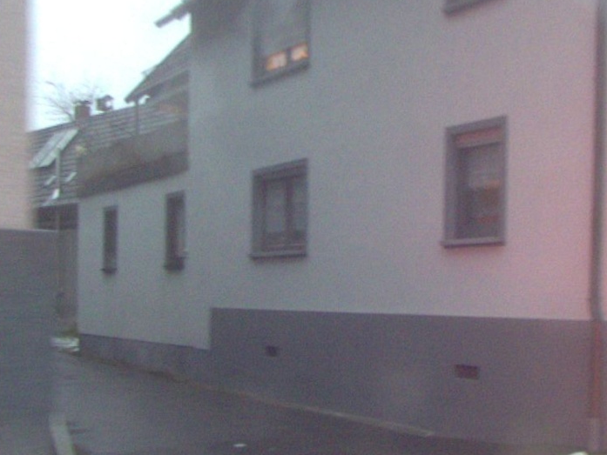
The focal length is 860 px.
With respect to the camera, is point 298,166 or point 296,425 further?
point 298,166

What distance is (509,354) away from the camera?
9686 millimetres

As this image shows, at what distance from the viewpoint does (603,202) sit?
882cm

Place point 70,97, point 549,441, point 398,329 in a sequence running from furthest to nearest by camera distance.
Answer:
point 398,329 → point 549,441 → point 70,97

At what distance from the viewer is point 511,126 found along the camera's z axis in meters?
10.0

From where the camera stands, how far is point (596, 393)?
866 centimetres

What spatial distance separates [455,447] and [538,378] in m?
1.50

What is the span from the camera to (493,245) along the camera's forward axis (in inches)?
400

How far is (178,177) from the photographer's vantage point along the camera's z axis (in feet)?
55.5

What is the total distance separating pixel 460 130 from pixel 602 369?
3.49 m

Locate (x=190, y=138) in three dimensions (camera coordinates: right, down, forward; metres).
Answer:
(-2.13, -1.59, 16.45)

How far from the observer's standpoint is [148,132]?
18082 millimetres

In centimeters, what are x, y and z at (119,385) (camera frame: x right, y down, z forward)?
(-298, 247, 1381)

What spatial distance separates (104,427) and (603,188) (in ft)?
19.7

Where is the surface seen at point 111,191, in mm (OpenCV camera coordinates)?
(-4381, -758, 19794)

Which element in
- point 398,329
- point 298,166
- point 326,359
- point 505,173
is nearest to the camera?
point 505,173

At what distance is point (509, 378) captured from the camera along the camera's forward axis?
9693 millimetres

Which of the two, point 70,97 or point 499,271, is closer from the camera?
point 70,97

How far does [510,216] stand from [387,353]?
8.52 ft

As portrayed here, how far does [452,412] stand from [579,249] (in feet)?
8.37

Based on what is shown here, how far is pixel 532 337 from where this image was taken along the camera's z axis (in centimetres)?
949

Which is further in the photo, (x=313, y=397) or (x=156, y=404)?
(x=313, y=397)

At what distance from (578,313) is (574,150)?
5.48ft
